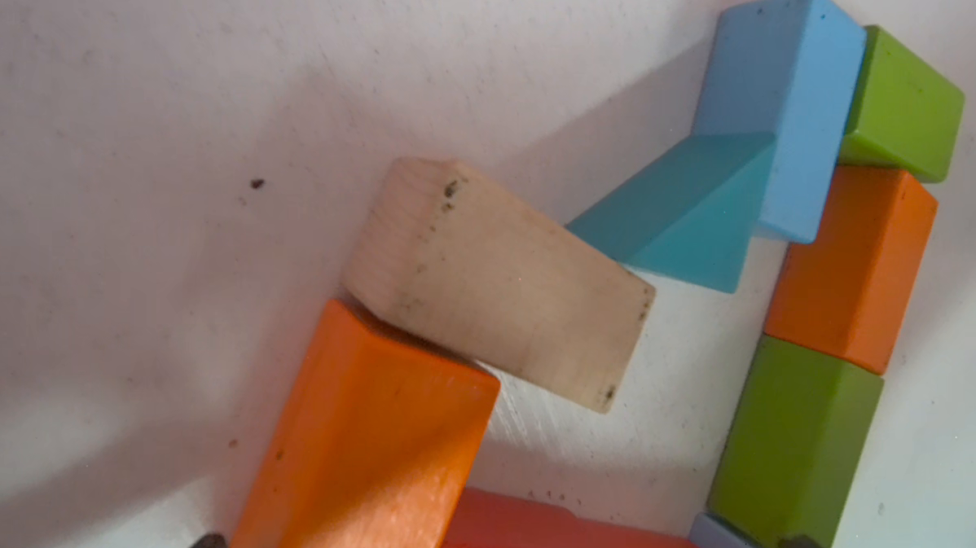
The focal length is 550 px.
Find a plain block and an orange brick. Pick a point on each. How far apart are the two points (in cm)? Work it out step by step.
Plain block: pixel (465, 267), depth ≈ 9.9 cm
Orange brick: pixel (367, 463), depth ≈ 9.4 cm
Gap across the image ≈ 3.6 cm
Depth gap = 9.9 - 9.4 = 0.5 cm
Total distance = √(gap across the image² + depth gap²) = √(3.6² + 0.5²) = 3.6 cm
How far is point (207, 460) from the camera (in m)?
0.108
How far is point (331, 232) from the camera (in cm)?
11.3
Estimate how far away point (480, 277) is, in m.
0.101
